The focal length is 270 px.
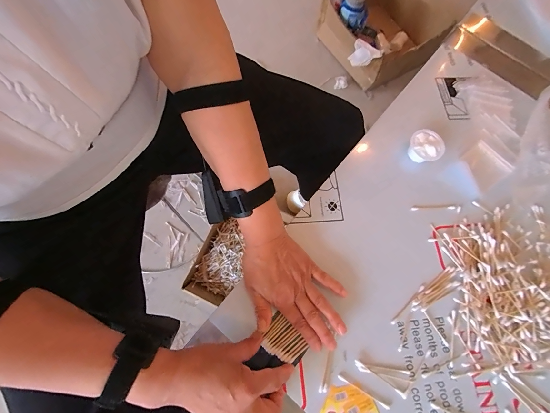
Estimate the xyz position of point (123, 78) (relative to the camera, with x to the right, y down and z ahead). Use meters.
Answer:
(-0.118, -0.100, 0.208)

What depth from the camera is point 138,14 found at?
194 millimetres

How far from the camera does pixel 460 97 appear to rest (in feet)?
1.630

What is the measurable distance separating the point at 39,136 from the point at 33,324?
0.167m

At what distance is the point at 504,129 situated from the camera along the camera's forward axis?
477 millimetres

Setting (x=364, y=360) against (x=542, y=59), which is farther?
(x=542, y=59)

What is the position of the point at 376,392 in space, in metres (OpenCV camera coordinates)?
(0.128, 0.235, 0.340)

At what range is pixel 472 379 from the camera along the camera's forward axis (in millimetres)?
354

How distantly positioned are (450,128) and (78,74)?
1.747 ft

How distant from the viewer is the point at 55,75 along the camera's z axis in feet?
0.535

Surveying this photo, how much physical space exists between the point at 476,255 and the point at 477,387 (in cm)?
17.2

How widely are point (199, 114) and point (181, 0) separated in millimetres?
98

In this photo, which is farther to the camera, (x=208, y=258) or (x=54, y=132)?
(x=208, y=258)

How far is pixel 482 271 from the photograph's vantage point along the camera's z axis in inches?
15.17

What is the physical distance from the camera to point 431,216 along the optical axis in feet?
1.385

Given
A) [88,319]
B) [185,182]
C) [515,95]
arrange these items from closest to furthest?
[88,319] → [515,95] → [185,182]

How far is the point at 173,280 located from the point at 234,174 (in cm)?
65.6

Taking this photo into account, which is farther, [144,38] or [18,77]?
[144,38]

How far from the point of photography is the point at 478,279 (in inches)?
15.12

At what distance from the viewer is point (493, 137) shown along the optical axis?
18.61 inches

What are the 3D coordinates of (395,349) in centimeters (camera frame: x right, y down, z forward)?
(15.9, 19.0, 35.9)

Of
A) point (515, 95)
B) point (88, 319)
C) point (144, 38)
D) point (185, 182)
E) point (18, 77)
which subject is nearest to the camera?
point (18, 77)

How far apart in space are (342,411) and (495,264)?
0.951 feet
